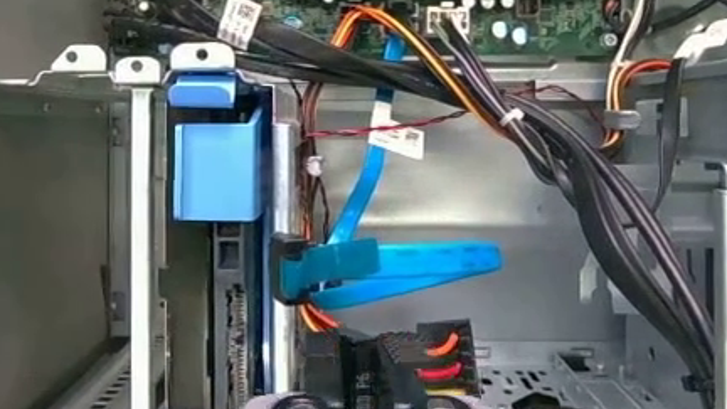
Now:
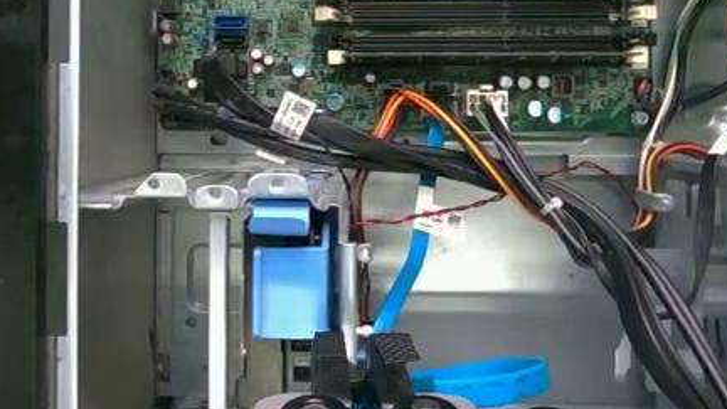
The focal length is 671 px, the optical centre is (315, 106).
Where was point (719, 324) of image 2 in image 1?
[691, 254]
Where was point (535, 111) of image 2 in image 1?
[500, 33]
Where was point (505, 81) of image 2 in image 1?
[467, 0]
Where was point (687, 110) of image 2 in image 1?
[658, 33]
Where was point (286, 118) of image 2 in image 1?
[232, 24]
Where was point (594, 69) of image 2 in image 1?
out of view
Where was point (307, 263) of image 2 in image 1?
[233, 139]
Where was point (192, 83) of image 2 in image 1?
[144, 5]
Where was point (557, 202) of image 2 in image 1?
[518, 113]
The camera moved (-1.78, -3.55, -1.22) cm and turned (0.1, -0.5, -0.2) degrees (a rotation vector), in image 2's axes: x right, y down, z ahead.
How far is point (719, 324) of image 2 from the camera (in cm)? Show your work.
In image 1: (691, 254)
Lens distortion: small
Without the rotation = (691, 254) rotated by (-0.1, 0.5, 0.2) degrees = (698, 257)
Shift in y = 257 - 324 = -67 px
Pixels from centre = 257 - 106 = 151 px
Depth = (focal length * move down - pixels from centre * move ahead) / shift = (671 * (-3.55) - 151 * (-1.22)) / (-67) = (-2382.05 - (-184.22)) / (-67) = -2197.83 / (-67) = 32.8 cm
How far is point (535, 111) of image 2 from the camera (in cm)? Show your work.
In image 1: (500, 33)
Lens distortion: small
Without the rotation = (500, 33) rotated by (-0.1, 0.5, 0.2) degrees = (507, 35)
Shift in y = 35 - 111 = -76 px
Pixels from centre = 35 - 106 = -71 px
Depth = (focal length * move down - pixels from centre * move ahead) / shift = (671 * (-3.55) - (-71) * (-1.22)) / (-76) = (-2382.05 - 86.62) / (-76) = -2468.67 / (-76) = 32.5 cm
